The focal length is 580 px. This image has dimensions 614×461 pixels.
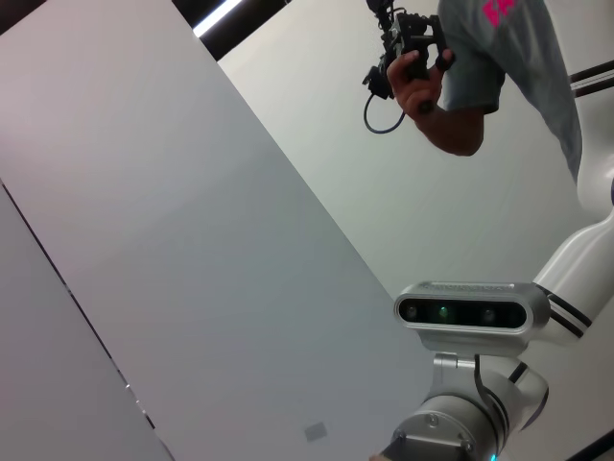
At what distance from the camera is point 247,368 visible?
887mm

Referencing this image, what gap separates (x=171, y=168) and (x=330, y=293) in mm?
323

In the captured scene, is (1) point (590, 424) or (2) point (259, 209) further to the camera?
(1) point (590, 424)

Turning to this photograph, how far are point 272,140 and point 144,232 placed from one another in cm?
25.2

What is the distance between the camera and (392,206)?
8.785 feet

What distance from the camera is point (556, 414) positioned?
2.462m

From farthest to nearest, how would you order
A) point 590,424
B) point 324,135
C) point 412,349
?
1. point 324,135
2. point 590,424
3. point 412,349

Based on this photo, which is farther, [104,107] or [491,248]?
[491,248]

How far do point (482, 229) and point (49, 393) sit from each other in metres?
2.133

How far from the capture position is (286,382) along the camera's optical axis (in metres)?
0.877

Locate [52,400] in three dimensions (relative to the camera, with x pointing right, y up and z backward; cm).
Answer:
(-31.6, -21.4, -75.3)

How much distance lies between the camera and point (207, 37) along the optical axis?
4.167 metres

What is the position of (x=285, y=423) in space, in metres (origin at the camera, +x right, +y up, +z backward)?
(-0.022, -0.281, -0.870)

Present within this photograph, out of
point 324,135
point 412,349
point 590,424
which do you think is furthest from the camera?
point 324,135

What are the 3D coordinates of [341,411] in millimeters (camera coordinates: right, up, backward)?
(60, -262, -862)

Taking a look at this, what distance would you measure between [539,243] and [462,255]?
31.7 centimetres

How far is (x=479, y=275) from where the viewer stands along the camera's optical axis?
2.531 m

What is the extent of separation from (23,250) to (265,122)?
210.0 centimetres

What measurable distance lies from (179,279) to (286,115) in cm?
209.2

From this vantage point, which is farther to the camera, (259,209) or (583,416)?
(583,416)

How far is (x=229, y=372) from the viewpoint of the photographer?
0.890 meters

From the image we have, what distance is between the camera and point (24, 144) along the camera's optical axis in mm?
980

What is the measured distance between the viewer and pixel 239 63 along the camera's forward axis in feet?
9.977
